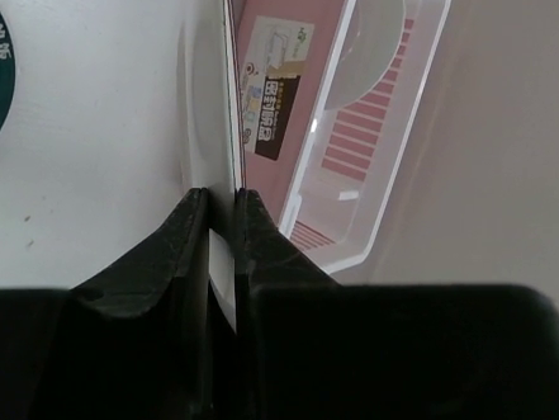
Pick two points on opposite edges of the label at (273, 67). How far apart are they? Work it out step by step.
Real span ≈ 14.8 cm
Edge pixels: (250, 152), (286, 21)
Apparent span = √((286 − 250)² + (152 − 21)²) = 136 px
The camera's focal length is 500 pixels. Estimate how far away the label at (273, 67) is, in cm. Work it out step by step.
Depth = focal length × real span / apparent span = 500 × 14.8 / 136 = 54.4 cm
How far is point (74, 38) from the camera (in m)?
0.426
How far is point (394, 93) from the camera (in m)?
0.746
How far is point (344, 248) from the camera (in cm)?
74.8
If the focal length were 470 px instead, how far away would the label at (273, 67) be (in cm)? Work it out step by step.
Depth = focal length × real span / apparent span = 470 × 14.8 / 136 = 51.1 cm
